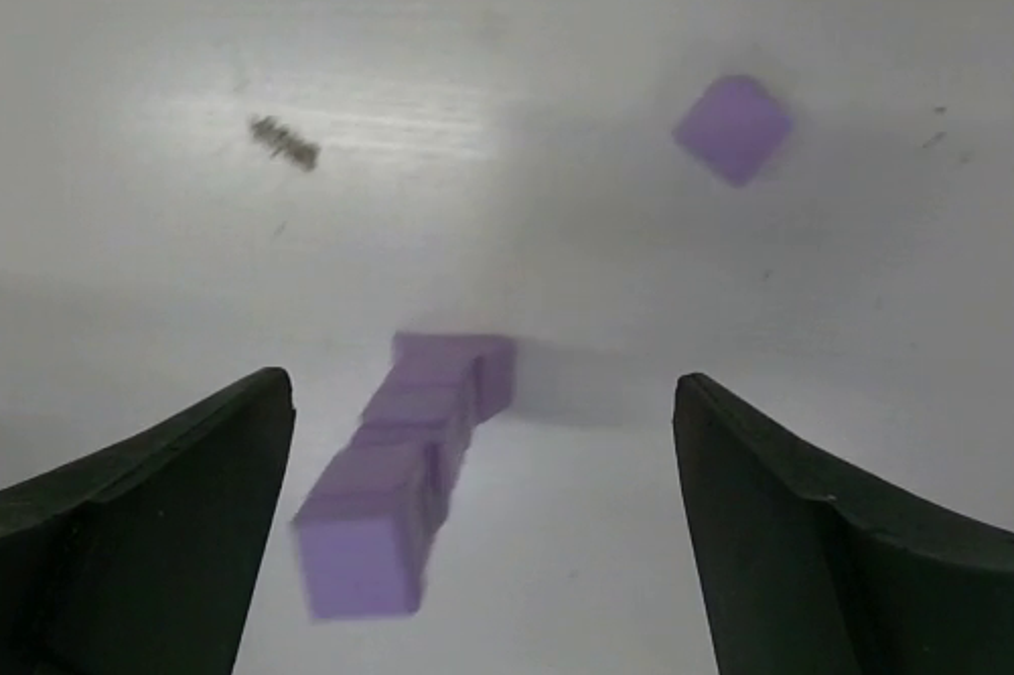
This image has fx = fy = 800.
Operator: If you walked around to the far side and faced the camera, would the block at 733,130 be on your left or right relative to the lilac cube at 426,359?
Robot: Left.
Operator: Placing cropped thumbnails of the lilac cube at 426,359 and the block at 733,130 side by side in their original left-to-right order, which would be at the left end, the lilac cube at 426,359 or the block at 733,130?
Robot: The lilac cube.
